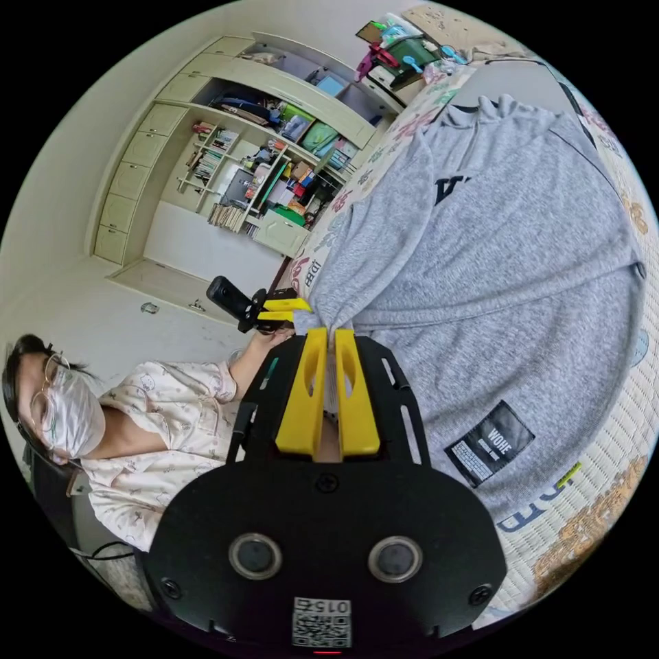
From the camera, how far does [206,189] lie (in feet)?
8.816

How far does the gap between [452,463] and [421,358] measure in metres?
0.190

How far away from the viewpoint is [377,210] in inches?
22.95

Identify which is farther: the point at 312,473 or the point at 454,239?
the point at 454,239

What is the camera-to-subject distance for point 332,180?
269.7 cm

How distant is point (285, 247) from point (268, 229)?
461mm

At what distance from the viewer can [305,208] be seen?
329.8cm

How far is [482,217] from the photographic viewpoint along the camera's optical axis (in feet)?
0.867

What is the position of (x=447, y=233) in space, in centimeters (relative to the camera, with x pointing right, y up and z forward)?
(26.3, 22.4, 33.7)

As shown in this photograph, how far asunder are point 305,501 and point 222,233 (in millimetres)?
4515

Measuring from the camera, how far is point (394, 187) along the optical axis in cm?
54.0

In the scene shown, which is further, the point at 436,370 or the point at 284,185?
the point at 284,185

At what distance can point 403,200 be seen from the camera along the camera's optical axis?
0.478 meters

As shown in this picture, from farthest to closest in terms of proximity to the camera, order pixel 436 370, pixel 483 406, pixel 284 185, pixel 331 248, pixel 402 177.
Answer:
1. pixel 284 185
2. pixel 331 248
3. pixel 402 177
4. pixel 436 370
5. pixel 483 406

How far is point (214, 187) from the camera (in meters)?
2.759

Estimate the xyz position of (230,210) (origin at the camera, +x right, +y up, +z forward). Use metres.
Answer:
(-1.684, 2.249, 2.762)

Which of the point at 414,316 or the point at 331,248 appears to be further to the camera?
the point at 331,248

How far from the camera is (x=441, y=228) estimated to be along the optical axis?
1.153 ft

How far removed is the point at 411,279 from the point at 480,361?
0.230 m

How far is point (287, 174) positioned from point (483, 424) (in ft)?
13.609

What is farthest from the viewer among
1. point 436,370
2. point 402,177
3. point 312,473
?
point 402,177

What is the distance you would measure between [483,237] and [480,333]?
186 mm

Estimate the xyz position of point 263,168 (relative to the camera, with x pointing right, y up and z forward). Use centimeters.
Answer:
(-103.8, 284.6, 243.8)
